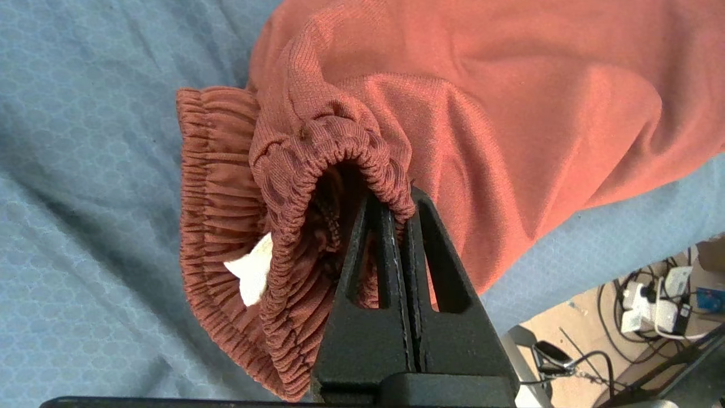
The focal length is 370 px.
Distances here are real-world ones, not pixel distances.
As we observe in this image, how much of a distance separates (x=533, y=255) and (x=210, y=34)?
245mm

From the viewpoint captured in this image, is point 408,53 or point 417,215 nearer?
point 417,215

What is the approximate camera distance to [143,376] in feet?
0.53

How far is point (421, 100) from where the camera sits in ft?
0.40

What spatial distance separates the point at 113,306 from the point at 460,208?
0.15 metres

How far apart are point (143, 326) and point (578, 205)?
22.9 cm

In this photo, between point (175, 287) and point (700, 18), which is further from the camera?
point (700, 18)

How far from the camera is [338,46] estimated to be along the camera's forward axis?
13.4cm

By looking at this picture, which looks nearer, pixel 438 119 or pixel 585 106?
pixel 438 119

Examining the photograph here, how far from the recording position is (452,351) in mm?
74

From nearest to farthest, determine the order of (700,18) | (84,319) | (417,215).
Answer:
(417,215) → (84,319) → (700,18)

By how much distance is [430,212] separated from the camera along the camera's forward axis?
10.9 cm

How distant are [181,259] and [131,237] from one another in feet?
0.14

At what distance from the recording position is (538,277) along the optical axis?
268 mm

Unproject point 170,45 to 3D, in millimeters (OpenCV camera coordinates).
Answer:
(-95, -79, 178)

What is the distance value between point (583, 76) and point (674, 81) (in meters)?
0.11

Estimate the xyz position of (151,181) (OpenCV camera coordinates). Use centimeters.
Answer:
(-10.1, -1.3, 17.3)

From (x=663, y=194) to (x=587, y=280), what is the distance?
10.2 cm

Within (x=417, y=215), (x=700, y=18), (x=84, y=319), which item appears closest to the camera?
(x=417, y=215)

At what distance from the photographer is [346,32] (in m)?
0.14

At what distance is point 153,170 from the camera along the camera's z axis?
174 mm

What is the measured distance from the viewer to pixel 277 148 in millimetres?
107

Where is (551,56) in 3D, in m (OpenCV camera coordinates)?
(0.103, -0.083, 0.200)
